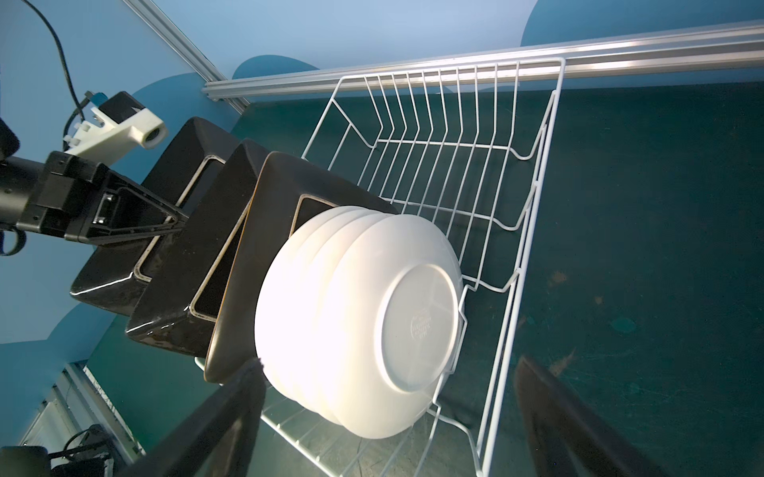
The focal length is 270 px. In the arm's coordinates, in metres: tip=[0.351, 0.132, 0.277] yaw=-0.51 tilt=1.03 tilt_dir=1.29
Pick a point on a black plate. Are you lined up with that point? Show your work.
Black plate: at (112, 268)
Where the gripper would land if lowered straight down: (465, 385)
Offset right in the image: about -0.367 m
Offset up in the image: about 0.107 m
Image right, in the arm's axes = (cos(yaw), sin(yaw)) = (cos(-0.51), sin(-0.51)) = (0.873, -0.488)
Image up, in the arm's axes = (-sin(yaw), cos(yaw)) = (0.488, 0.873)
Move = offset right * image right + offset up * image up = -0.367 * (0.873, -0.488) + 0.107 * (0.488, 0.873) = (-0.268, 0.273) m
Target = tip + move = (0.351, 0.132) + (-0.268, 0.273) = (0.083, 0.405) m
Distance to move = sqrt((-0.268)^2 + 0.273^2) = 0.383 m
Lined up (within 0.02 m)? 0.383 >= 0.02, so no
